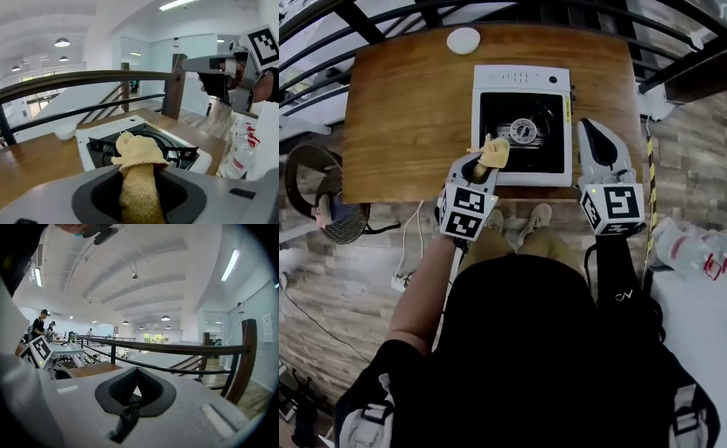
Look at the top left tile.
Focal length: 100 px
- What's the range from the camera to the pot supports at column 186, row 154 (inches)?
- 8.2 inches, roughly.
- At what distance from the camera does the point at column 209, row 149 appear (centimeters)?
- Depth: 33.1 centimeters.
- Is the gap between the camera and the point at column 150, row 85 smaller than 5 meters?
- Yes
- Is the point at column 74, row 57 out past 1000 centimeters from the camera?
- No
